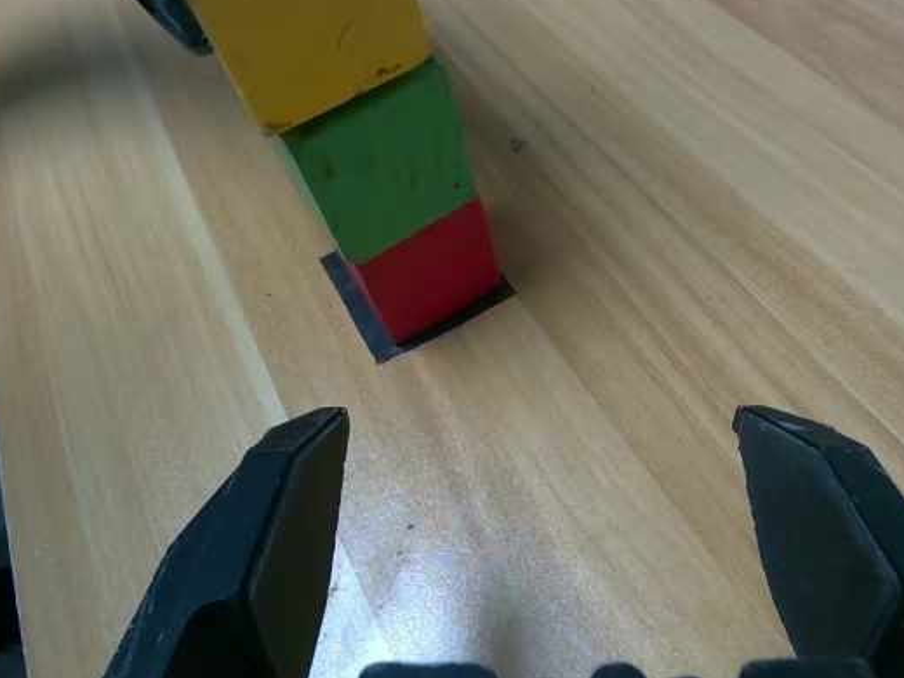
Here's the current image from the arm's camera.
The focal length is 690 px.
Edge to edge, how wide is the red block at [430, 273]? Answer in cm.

4.0cm

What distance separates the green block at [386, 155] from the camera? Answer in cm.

15.8cm

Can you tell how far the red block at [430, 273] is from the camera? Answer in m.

0.195m

